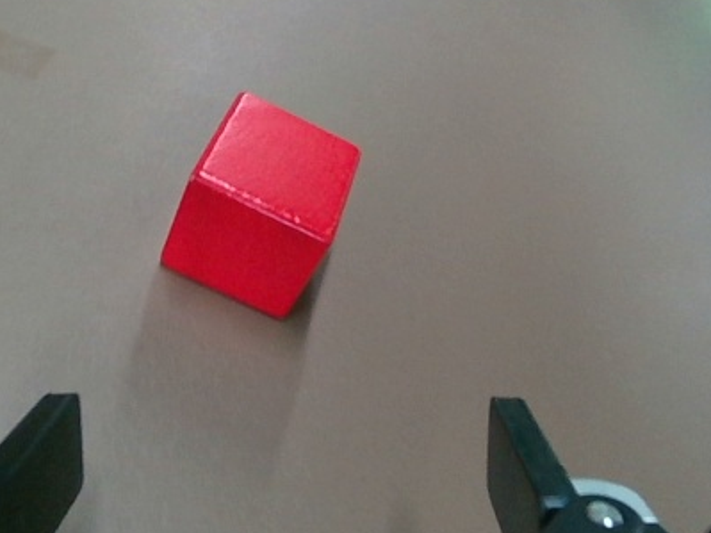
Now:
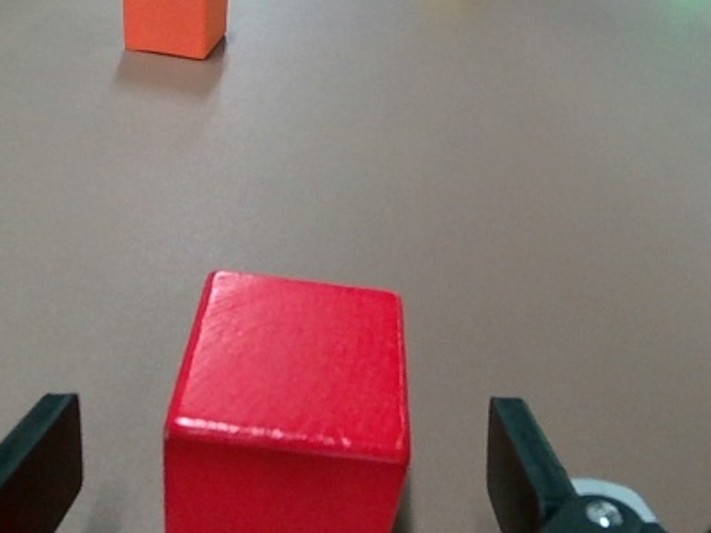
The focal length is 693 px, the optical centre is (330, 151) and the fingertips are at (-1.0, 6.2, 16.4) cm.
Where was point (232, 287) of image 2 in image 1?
[253, 106]
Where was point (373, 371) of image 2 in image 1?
[327, 188]
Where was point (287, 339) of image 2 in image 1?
[279, 150]
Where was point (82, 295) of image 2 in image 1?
[137, 79]
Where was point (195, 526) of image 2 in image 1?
[188, 241]
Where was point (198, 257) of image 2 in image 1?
[226, 80]
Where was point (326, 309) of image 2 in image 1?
[310, 141]
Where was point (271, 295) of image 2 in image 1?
[277, 119]
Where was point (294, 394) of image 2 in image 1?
[274, 183]
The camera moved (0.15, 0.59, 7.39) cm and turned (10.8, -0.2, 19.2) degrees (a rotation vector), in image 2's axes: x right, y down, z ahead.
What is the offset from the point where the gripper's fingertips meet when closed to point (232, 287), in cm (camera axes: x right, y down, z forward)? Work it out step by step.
Same point in image 1: (253, 106)
Lens distortion: small
With the camera's turn undone = (253, 106) rotated by (-10.8, 0.2, -19.2) degrees = (266, 262)
Parallax in x = 266 − 232 = 34 px
Pixels from centre = 266 − 330 = -64 px
Depth = (focal length × move right − pixels from centre × move ahead) ÷ parallax = (693 × 0.15 − (-64) × 7.39) ÷ 34 = (103.95 − (-472.96)) ÷ 34 = 576.91 ÷ 34 = 17.0 cm
Right of the camera = (x − centre x) × depth ÷ focal length = (232 − 330) × 17.0 ÷ 693 = -2.4 cm
Down from the camera = (y − centre y) × depth ÷ focal length = (287 − 151) × 17.0 ÷ 693 = 3.3 cm
From the fingertips = (right, down, depth) − fingertips = (-2.4, 3.3, 17.0) − (-1.0, 6.2, 16.4) = (-1.4, -2.9, 0.6) cm
Between the fingers? no
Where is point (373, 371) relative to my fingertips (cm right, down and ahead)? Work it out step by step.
Same point in image 1: (327, 188)
Lens distortion: small
With the camera's turn undone = (327, 188) rotated by (-10.8, 0.2, -19.2) degrees = (364, 318)
Parallax in y = 318 − 371 = -53 px
Pixels from centre = 318 − 151 = 167 px
Depth = (focal length × move down − pixels from centre × move ahead) ÷ parallax = (693 × 0.59 − 167 × 7.39) ÷ (-53) = (408.87 − 1234.13) ÷ (-53) = -825.26 ÷ (-53) = 15.6 cm
Right of the camera = (x − centre x) × depth ÷ focal length = (373 − 330) × 15.6 ÷ 693 = 1.0 cm
Down from the camera = (y − centre y) × depth ÷ focal length = (371 − 151) × 15.6 ÷ 693 = 5.0 cm
From the fingertips = (right, down, depth) − fingertips = (1.0, 5.0, 15.6) − (-1.0, 6.2, 16.4) = (2.0, -1.2, -0.8) cm
Between the fingers? maybe
